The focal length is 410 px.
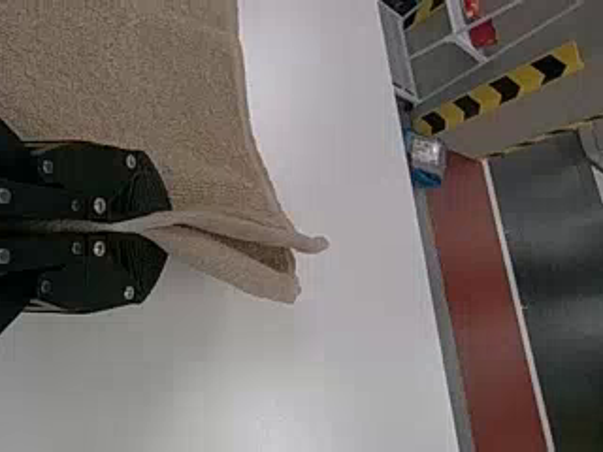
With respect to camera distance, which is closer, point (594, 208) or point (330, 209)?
point (330, 209)

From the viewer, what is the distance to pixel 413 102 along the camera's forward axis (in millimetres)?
2167

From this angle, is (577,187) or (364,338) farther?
(577,187)

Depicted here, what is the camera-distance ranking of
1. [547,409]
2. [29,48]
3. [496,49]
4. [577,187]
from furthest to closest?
[577,187] → [547,409] → [496,49] → [29,48]

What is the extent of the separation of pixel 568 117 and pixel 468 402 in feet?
5.227

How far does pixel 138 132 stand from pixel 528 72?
200.9 cm

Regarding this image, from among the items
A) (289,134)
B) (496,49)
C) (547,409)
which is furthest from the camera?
(547,409)

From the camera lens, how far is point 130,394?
0.718ft

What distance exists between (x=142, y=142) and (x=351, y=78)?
0.833 feet

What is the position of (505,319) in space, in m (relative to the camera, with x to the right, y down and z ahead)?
(1.264, 0.577, 2.502)

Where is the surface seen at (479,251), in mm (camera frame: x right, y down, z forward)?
(1088, 155, 2479)

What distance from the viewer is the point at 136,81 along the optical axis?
25.7 centimetres

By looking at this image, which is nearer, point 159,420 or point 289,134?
point 159,420

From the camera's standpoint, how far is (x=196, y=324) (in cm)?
25.3

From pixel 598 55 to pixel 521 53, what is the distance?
0.293 m

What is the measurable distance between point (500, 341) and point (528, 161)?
1.959 meters

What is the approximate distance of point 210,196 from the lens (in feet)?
0.873

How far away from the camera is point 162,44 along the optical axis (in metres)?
0.272

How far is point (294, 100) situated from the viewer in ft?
1.182

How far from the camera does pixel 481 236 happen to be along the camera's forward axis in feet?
8.339

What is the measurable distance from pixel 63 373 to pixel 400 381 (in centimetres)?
27.1

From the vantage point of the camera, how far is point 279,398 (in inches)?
11.00

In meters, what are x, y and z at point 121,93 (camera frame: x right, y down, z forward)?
(-0.110, -0.081, 0.250)
